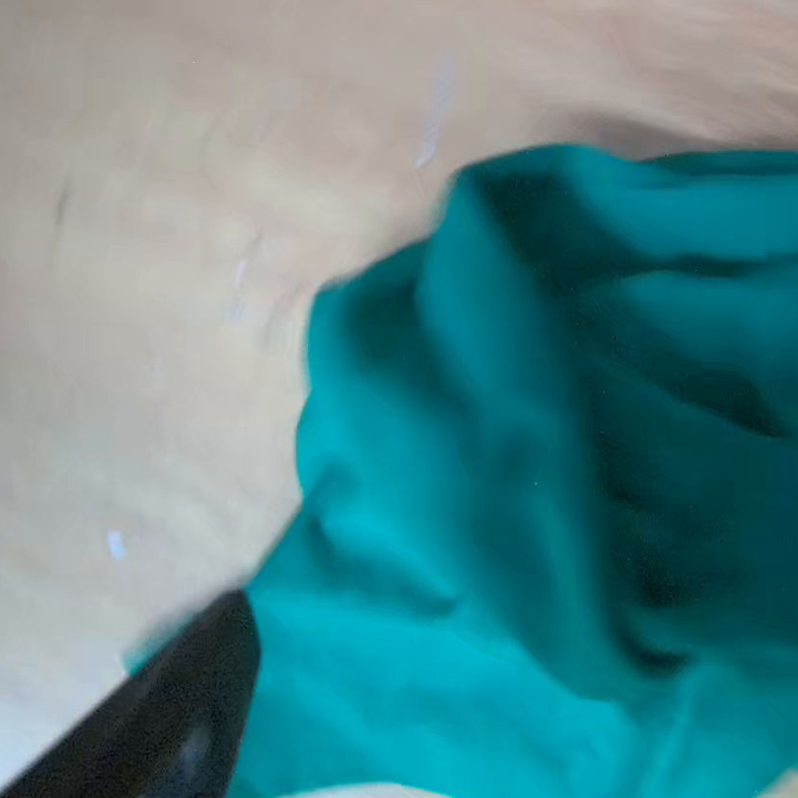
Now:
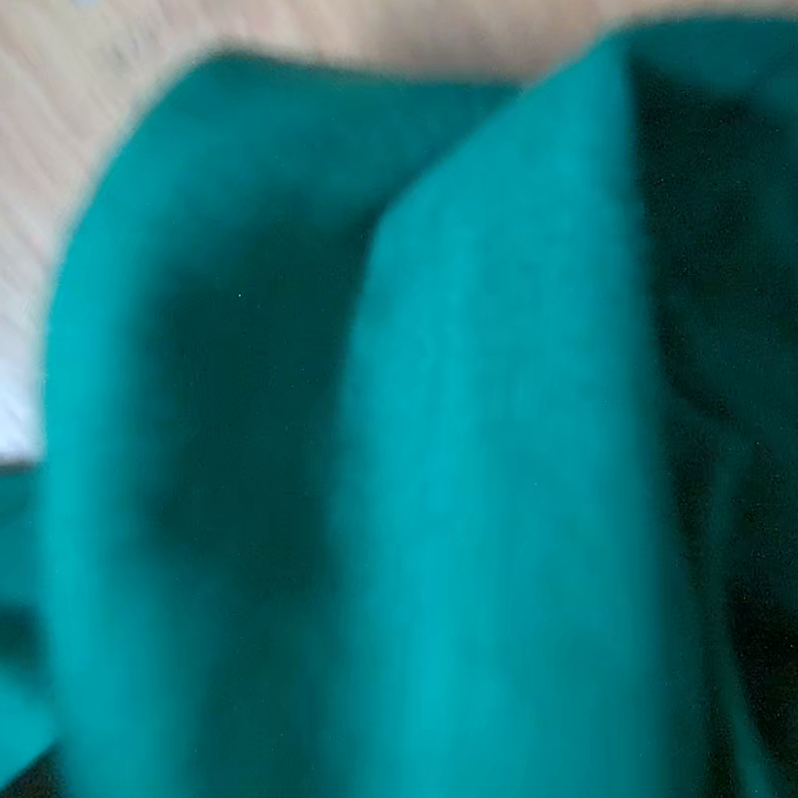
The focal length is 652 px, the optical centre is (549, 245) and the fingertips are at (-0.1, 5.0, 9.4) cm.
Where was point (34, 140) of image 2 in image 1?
[240, 393]
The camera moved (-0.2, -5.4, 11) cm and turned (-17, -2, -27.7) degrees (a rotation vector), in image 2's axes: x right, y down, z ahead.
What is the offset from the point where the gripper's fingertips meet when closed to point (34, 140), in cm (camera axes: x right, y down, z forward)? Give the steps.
Same point in image 1: (240, 393)
Lens distortion: small
Corrected for the turn = (240, 393) rotated by (17, 2, 27.7) degrees = (277, 50)
Shift in x = 277 - 34 = 243 px
Pixels from centre = 277 - 549 = -272 px
Depth = (focal length * move right - pixels from centre * move ahead) / shift = (652 * (-0.2) - (-272) * 11) / 243 = (-130.4 - (-2992)) / 243 = 2861.6 / 243 = 11.8 cm
Right of the camera = (x - centre x) * depth / focal length = (34 - 549) * 11.8 / 652 = -9.3 cm
Down from the camera = (y - centre y) * depth / focal length = (140 - 245) * 11.8 / 652 = -1.9 cm
Offset = (right, down, depth) - fingertips = (-9.3, -1.9, 11.8) - (-0.1, 5.0, 9.4) = (-9.2, -6.9, 2.4) cm
Would the fingertips close on that exact spot? no
